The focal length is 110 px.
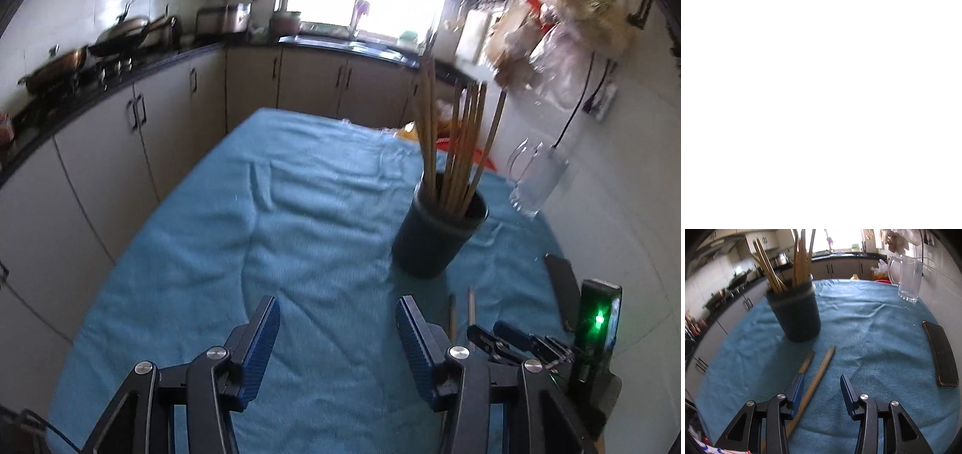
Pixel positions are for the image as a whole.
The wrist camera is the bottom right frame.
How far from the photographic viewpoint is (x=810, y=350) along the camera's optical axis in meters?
0.177

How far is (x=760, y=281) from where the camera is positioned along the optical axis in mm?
931

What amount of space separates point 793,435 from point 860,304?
0.965ft

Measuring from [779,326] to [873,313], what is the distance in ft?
0.735

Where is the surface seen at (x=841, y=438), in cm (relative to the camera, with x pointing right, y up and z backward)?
(2.3, -10.4, -8.8)

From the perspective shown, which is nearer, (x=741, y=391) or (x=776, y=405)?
(x=776, y=405)

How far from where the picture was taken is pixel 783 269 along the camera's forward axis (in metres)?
1.163

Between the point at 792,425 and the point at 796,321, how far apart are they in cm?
14.7

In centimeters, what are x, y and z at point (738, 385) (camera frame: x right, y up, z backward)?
(-16.8, -7.3, -15.5)

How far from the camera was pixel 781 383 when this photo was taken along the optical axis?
148 millimetres

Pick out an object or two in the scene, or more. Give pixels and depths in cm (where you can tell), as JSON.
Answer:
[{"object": "dark phone", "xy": [939, 354]}, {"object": "clear glass mug", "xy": [908, 279]}, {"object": "blue cloth", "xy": [875, 332], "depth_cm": 17.4}, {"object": "dark round holder", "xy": [797, 315], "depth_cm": 14.9}]

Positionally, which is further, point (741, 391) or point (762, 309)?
point (762, 309)

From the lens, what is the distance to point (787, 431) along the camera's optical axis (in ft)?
0.321

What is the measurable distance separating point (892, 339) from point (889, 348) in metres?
0.024

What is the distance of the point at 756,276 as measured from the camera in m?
1.254

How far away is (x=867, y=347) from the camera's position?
159mm

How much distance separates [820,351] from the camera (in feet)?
0.566

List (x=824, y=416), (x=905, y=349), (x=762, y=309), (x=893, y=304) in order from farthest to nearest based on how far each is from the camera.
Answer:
1. (x=762, y=309)
2. (x=893, y=304)
3. (x=905, y=349)
4. (x=824, y=416)
